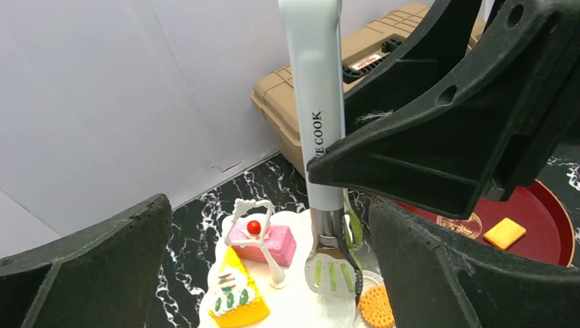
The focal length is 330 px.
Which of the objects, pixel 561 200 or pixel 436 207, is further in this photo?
pixel 561 200

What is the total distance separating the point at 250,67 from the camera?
2.374ft

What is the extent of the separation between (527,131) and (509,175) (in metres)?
0.028

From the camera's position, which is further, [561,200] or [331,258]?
[561,200]

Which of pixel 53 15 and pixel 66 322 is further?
pixel 53 15

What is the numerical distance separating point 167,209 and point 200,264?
0.563m

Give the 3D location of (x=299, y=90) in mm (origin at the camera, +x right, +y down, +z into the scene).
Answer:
(4, -34, 156)

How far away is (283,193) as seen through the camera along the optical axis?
741 millimetres

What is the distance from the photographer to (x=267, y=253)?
29.9 centimetres

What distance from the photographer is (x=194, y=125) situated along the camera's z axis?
0.733m

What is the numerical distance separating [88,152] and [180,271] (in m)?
0.307

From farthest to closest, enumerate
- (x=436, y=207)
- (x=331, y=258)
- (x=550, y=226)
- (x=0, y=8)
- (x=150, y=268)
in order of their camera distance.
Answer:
(x=550, y=226) > (x=0, y=8) > (x=331, y=258) > (x=436, y=207) > (x=150, y=268)

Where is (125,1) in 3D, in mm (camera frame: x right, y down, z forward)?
(-285, -282, 555)

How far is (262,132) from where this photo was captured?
2.698 ft

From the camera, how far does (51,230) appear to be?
2.292 ft

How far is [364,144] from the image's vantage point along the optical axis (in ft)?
0.509

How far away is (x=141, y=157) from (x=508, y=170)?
70.3 centimetres

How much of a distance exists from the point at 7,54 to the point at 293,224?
54.6 cm

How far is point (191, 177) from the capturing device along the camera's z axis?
0.799 m

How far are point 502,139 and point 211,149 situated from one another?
70.4 cm

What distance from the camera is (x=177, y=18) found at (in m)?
0.609

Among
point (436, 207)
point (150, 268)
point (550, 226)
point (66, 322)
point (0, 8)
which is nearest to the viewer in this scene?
point (66, 322)

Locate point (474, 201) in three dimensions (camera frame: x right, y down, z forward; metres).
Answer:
(0.085, 0.017, 0.156)
